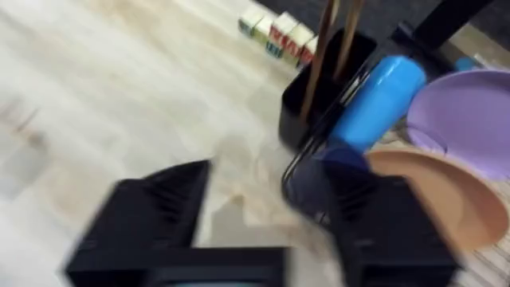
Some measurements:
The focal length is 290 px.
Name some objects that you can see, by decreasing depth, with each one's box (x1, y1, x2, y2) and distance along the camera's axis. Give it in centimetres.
- purple plate: [407, 70, 510, 179], 39.6 cm
- blue cylinder: [329, 56, 426, 152], 39.5 cm
- black utensil holder: [279, 29, 377, 151], 36.5 cm
- orange plate: [366, 148, 508, 253], 33.0 cm

